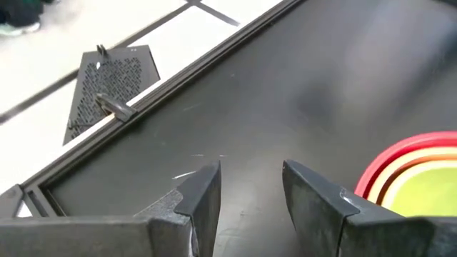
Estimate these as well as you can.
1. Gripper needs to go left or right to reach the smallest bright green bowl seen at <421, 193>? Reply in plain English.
To reach the smallest bright green bowl seen at <421, 193>, the hand has to go right.
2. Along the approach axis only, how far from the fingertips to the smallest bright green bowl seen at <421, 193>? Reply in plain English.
The forward offset of the smallest bright green bowl seen at <421, 193> from the gripper's fingertips along the approach axis is 85 millimetres.
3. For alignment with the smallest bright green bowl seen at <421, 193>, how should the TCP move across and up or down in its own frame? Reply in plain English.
The sideways and vertical offset from the gripper's axis to the smallest bright green bowl seen at <421, 193> is 169 millimetres to the right and 74 millimetres down.
